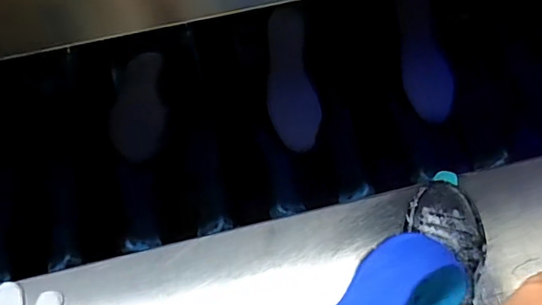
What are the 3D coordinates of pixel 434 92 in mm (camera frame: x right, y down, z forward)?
(231, -84, 700)

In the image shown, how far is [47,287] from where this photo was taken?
0.551 meters

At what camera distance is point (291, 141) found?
68.7cm

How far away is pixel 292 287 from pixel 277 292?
0.72 inches

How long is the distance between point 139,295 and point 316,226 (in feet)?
0.700

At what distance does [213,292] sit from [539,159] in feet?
1.396

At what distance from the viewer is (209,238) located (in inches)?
22.38

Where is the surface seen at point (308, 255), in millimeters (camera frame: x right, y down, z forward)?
(42, 117, 553)

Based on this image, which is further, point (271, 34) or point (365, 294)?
point (271, 34)

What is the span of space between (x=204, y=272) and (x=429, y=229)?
0.256 meters

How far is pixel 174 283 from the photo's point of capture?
1.794 ft

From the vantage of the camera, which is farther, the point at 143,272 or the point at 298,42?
the point at 298,42

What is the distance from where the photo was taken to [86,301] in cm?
53.9

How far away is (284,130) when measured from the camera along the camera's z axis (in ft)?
2.261

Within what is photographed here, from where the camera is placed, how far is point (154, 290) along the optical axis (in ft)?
1.780

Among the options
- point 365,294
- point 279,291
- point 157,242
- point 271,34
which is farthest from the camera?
point 271,34

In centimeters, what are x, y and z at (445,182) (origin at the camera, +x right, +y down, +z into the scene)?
(20.3, 3.5, 56.8)

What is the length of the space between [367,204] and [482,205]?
0.442ft

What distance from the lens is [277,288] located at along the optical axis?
539 millimetres

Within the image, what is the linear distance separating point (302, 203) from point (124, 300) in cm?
25.1

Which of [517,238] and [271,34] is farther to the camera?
[271,34]

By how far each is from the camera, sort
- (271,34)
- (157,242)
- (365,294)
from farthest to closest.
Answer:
1. (271,34)
2. (157,242)
3. (365,294)

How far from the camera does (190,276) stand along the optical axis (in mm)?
549
